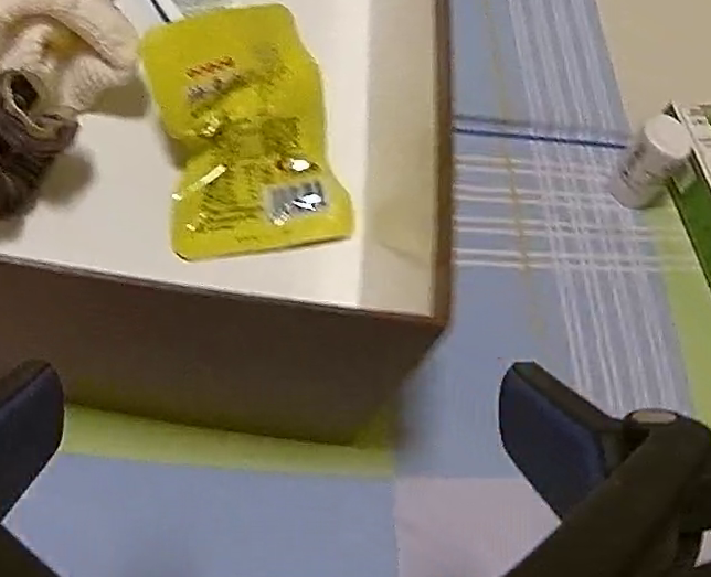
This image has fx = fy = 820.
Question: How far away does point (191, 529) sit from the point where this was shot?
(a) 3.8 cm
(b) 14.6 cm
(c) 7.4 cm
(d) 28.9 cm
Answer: (d) 28.9 cm

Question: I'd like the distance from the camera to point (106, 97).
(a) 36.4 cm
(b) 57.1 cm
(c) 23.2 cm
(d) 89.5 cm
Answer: (a) 36.4 cm

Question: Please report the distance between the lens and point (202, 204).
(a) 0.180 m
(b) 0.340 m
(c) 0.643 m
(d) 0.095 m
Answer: (b) 0.340 m

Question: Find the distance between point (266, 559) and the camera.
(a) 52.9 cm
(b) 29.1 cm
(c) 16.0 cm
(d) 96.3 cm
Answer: (b) 29.1 cm

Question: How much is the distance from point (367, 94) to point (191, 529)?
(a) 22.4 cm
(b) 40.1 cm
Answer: (a) 22.4 cm

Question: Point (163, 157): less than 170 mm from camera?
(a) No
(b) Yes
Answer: (a) No

